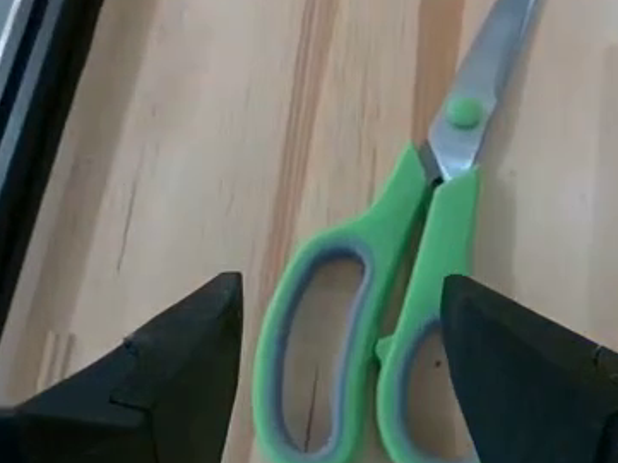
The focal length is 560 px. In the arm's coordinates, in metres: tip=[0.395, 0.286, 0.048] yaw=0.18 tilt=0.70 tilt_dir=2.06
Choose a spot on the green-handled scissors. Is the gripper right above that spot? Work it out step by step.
Green-handled scissors: pixel (410, 328)
Where the gripper would land: (379, 325)
Offset right in the image ≈ 0.008 m
Offset up in the image ≈ 0.000 m
Image right, in the arm's axes = (cos(yaw), sin(yaw)) = (cos(0.18), sin(0.18)) = (0.984, 0.179)
Image up, in the arm's axes = (-sin(yaw), cos(yaw)) = (-0.179, 0.984)
Move = offset right × image right + offset up × image up = 0.008 × (0.984, 0.179) + 0.000 × (-0.179, 0.984) = (0.008, 0.001) m
Target = tip + move = (0.395, 0.286) + (0.008, 0.001) = (0.403, 0.287) m
Length of the move = √(0.008² + 0.001²) = 0.008 m
Lined up (within 0.02 m)? 0.008 < 0.02, so yes
